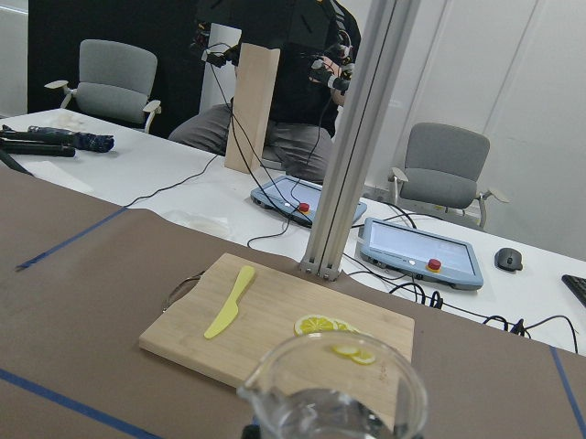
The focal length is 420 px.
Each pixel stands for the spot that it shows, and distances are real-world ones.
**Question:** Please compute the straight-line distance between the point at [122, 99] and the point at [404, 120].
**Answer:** ~1652 mm

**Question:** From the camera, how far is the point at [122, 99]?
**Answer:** ~2484 mm

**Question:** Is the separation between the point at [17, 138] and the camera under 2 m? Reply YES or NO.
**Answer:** YES

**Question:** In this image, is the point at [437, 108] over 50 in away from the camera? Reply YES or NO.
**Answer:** YES

